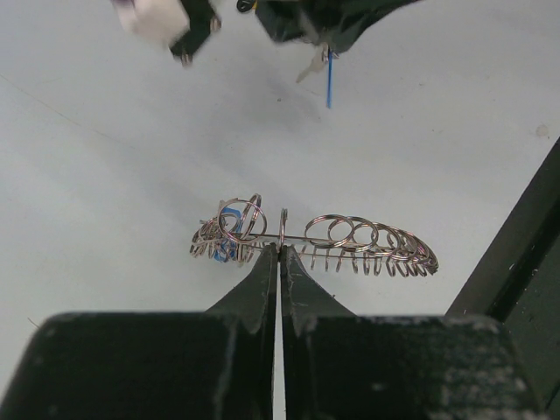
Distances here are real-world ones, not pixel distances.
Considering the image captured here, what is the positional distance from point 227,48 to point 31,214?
0.272m

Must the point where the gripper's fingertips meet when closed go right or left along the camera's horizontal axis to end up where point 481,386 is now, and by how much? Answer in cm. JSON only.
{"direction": "right", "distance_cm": 2.0}

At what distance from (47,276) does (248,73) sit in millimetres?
293

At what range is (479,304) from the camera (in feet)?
1.000

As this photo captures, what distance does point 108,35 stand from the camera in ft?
1.268

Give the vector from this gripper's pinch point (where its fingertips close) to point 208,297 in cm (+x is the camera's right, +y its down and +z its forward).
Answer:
(-6.9, 6.2, 17.4)

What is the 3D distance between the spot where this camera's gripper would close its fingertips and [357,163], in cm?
20.9

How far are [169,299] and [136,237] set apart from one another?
2.78 inches

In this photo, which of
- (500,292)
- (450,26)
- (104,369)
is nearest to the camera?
(104,369)

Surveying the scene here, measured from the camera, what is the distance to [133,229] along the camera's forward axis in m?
0.342

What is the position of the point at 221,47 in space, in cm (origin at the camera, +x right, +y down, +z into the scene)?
(-6.7, -18.0, 37.0)

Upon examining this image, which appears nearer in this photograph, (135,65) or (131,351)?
(131,351)

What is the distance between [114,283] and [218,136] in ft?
0.586

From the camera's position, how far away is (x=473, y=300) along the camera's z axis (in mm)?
306

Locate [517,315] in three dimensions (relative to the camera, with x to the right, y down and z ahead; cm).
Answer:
(20.5, 9.0, 29.6)

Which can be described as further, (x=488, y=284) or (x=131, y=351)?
(x=488, y=284)

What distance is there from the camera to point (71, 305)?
335mm

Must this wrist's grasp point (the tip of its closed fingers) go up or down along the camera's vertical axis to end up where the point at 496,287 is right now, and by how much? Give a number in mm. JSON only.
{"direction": "down", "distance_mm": 50}

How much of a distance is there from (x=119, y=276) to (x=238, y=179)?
0.151 meters

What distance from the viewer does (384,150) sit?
1.092 ft

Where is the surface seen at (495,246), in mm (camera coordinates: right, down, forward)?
(196, 31, 312)

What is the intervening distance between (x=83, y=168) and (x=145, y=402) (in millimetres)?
391

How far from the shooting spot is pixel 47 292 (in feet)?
1.113

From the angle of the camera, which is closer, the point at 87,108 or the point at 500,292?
the point at 500,292

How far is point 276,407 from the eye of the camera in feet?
0.336

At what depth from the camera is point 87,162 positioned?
0.361 m

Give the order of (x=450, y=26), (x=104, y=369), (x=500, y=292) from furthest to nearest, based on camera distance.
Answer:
(x=450, y=26)
(x=500, y=292)
(x=104, y=369)
